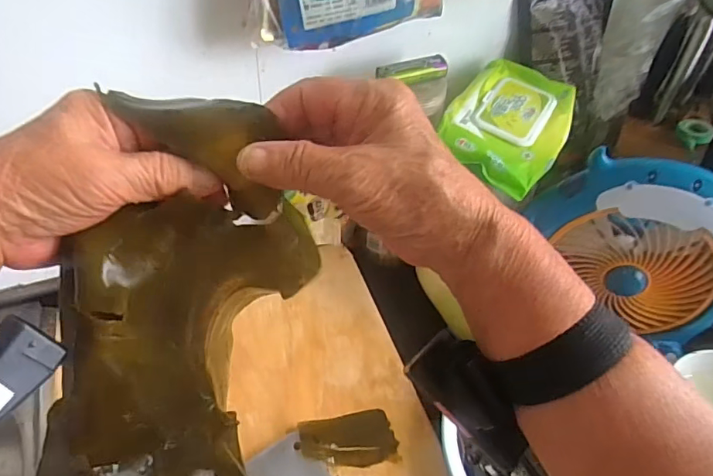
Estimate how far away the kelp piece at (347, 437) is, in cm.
53.2
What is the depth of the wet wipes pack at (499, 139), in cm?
60.3
